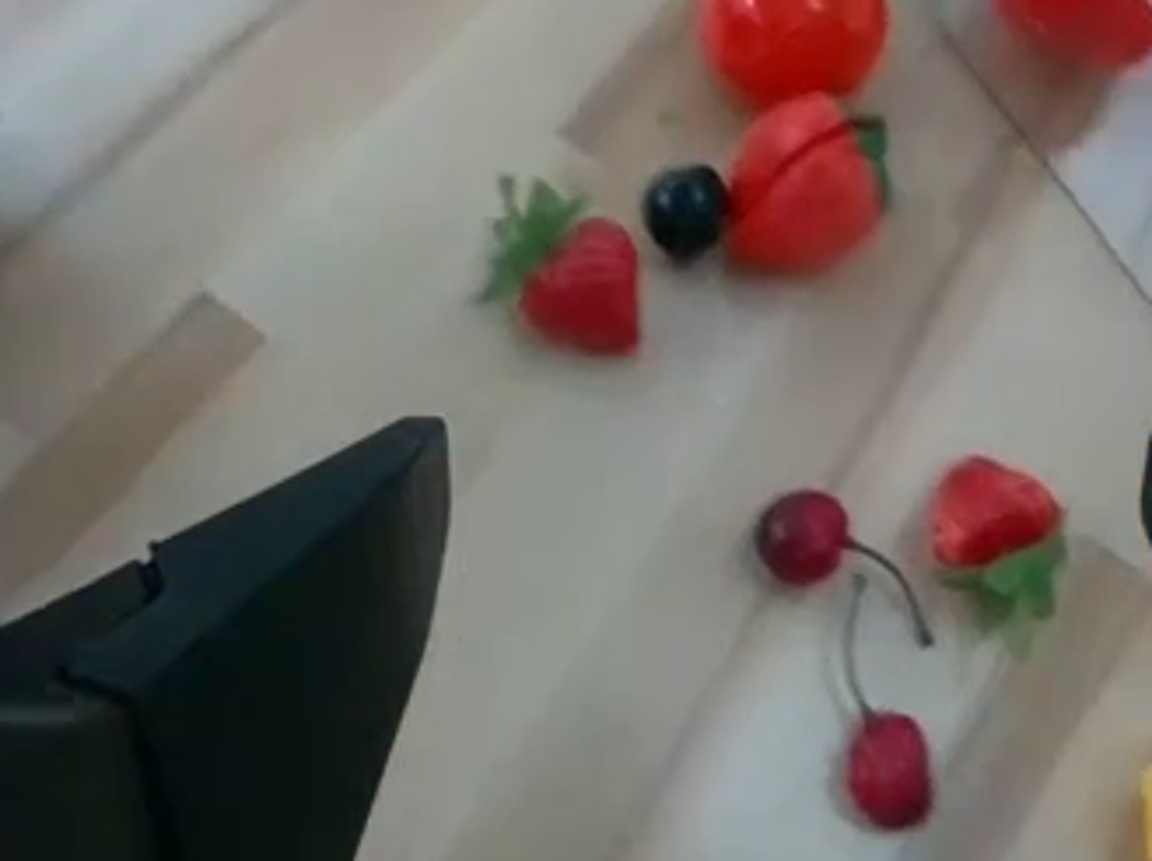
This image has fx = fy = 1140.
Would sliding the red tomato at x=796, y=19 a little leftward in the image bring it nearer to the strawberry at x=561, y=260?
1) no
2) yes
2) yes
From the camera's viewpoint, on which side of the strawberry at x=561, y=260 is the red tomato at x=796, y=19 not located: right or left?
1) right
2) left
2) left
